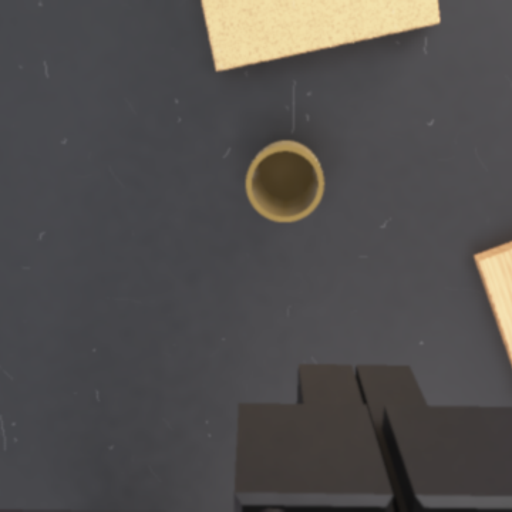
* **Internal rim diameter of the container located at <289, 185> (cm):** 4 cm
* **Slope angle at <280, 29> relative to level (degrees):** 0°
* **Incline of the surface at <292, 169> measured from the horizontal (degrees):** 0°
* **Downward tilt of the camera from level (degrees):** 71°
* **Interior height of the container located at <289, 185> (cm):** 4 cm
